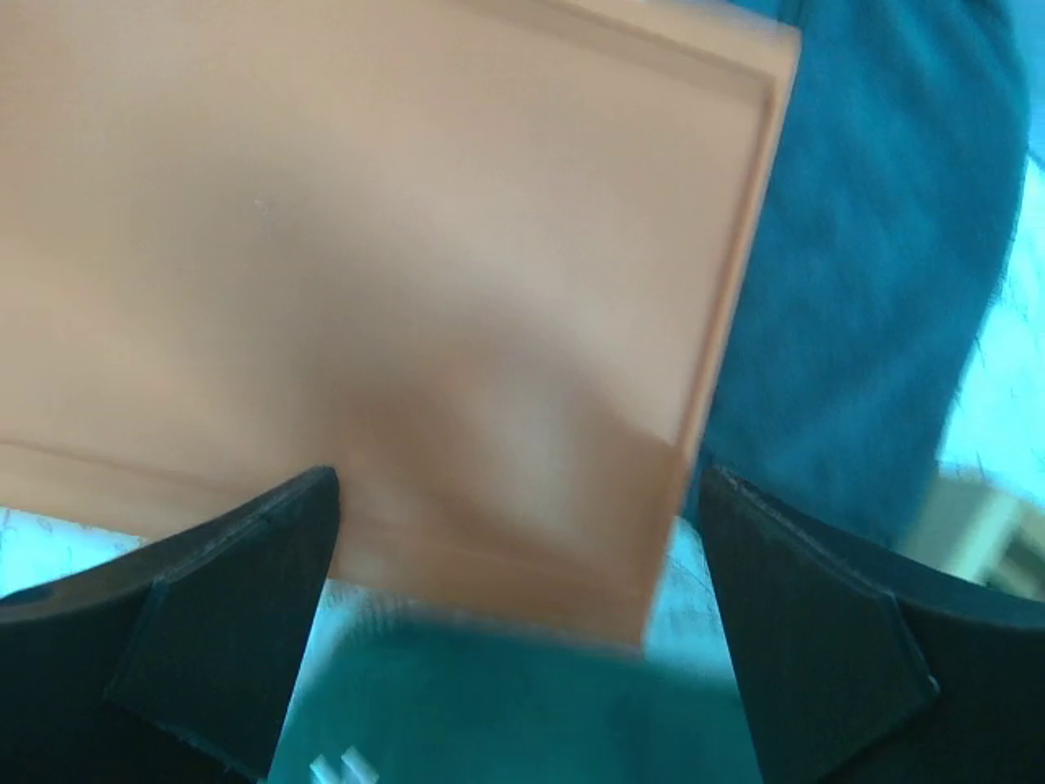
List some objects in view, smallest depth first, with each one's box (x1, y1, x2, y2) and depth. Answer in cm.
beige plastic object: [0, 0, 797, 642], 15.6 cm
green cloth: [269, 621, 761, 784], 24.3 cm
blue cloth: [702, 0, 1029, 544], 31.2 cm

